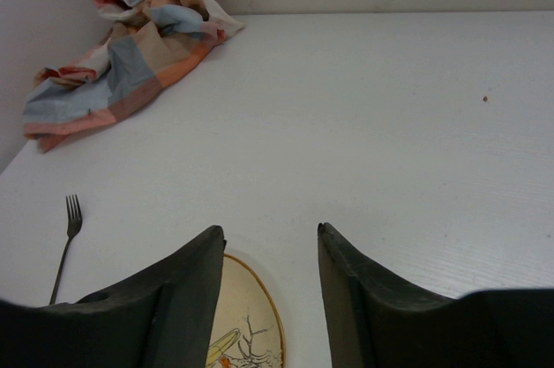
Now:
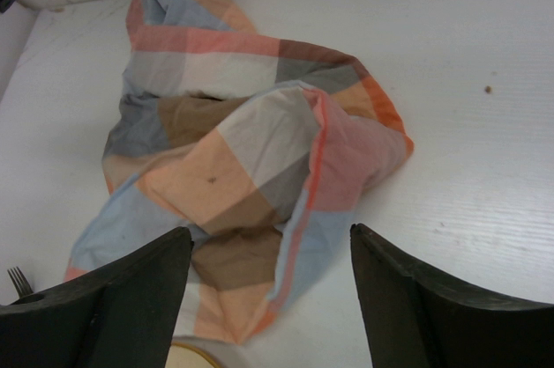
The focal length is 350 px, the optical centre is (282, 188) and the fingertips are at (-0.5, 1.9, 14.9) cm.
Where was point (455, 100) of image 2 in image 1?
[460, 104]
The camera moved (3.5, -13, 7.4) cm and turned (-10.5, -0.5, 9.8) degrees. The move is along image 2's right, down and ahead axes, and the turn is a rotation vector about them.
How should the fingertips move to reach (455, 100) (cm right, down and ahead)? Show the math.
Same point in image 1: (460, 104)
Lens distortion: small
With the camera's turn undone = (460, 104) rotated by (10.5, 0.5, -9.8) degrees = (453, -1)
Disparity in y = -1 - 100 = -101 px
Pixels from centre = -1 - 188 = -189 px
Depth = (focal length * move down - pixels from centre * move ahead) / disparity = (350 * (-13) - (-189) * 7.4) / (-101) = (-4550 - (-1398.6)) / (-101) = -3151.4 / (-101) = 31.2 cm
Right of the camera ≈ 15.6 cm
Down from the camera ≈ -7.9 cm
From the fingertips = (right, down, depth) - fingertips = (15.6, -7.9, 31.2) - (-0.5, 1.9, 14.9) = (16.1, -9.8, 16.3) cm
Is that point where the fingertips would close? no
